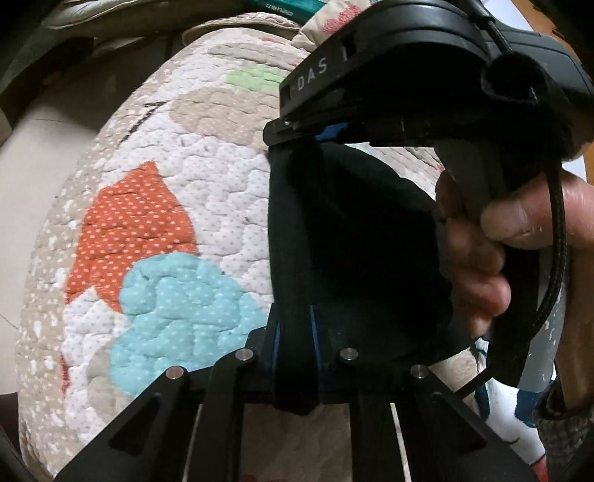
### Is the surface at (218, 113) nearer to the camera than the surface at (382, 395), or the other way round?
The surface at (382, 395) sits closer.

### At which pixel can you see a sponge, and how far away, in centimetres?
I don't see the sponge anywhere in the frame.

